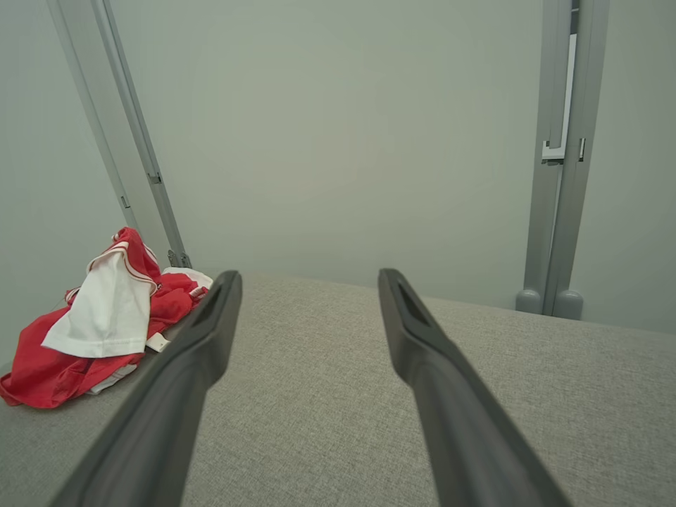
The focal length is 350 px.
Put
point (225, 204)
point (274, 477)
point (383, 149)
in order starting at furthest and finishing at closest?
point (225, 204), point (383, 149), point (274, 477)

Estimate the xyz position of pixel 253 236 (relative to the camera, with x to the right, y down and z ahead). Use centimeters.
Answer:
(-20.7, -4.1, 83.8)

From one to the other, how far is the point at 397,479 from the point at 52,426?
299 mm

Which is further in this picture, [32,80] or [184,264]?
[184,264]

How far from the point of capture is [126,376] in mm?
324

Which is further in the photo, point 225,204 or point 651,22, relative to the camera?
point 225,204

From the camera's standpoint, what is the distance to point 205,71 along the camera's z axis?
70.7 centimetres

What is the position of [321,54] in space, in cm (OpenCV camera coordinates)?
(-2.9, -34.9, 60.1)

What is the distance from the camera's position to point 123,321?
0.327 m

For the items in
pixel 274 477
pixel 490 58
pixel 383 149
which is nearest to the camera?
pixel 274 477

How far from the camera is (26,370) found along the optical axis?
30.0cm

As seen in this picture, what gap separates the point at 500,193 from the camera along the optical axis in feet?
1.918

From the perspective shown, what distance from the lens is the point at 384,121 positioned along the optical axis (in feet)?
1.994

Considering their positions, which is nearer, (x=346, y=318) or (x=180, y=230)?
(x=346, y=318)

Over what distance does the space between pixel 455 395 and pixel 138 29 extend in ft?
3.226

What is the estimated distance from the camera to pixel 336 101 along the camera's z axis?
0.626 meters

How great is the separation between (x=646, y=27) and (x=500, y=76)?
0.164 metres

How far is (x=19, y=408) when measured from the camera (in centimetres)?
30.4

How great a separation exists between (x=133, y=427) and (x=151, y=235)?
983 mm

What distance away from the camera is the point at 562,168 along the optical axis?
21.26 inches

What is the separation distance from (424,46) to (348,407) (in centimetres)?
52.7

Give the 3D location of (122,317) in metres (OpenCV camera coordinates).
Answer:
(-0.218, 0.065, 0.328)

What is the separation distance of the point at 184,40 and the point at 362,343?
2.426 feet
